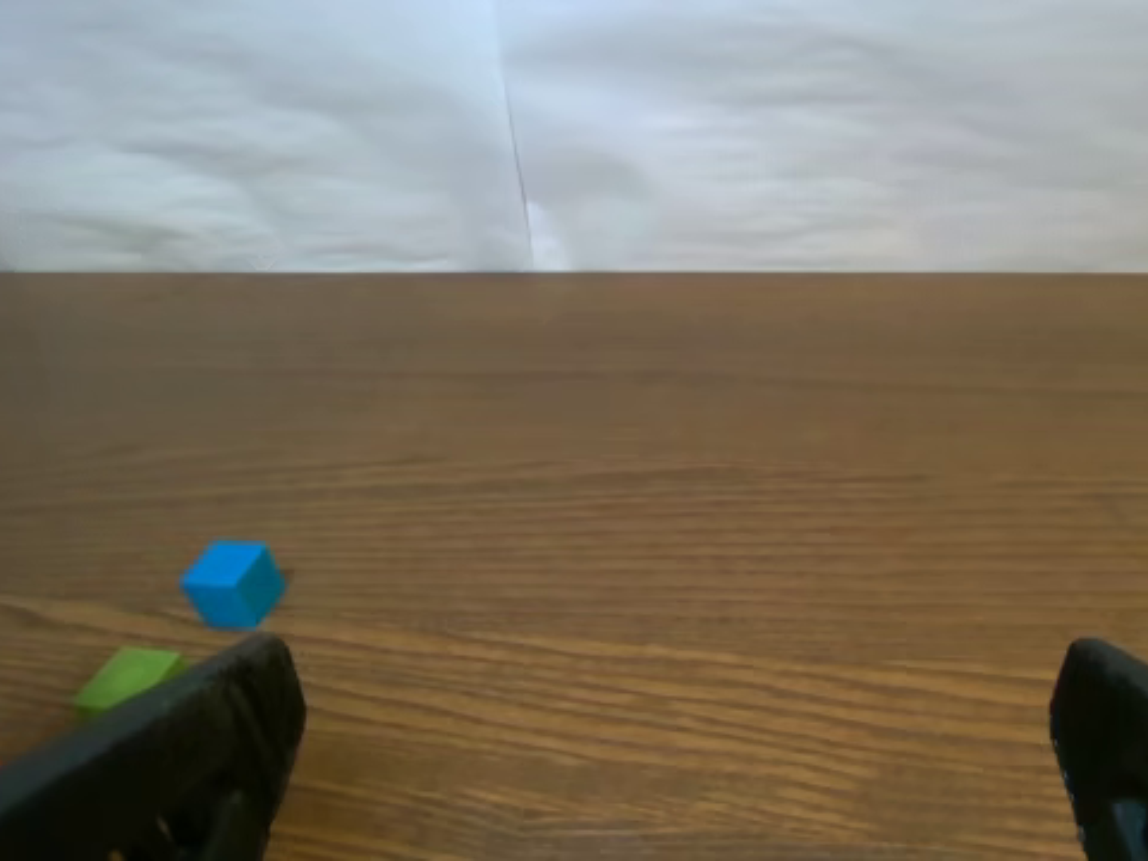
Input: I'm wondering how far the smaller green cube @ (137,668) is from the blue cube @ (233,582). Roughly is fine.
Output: 0.05 meters
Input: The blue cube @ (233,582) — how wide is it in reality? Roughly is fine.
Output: 0.04 meters
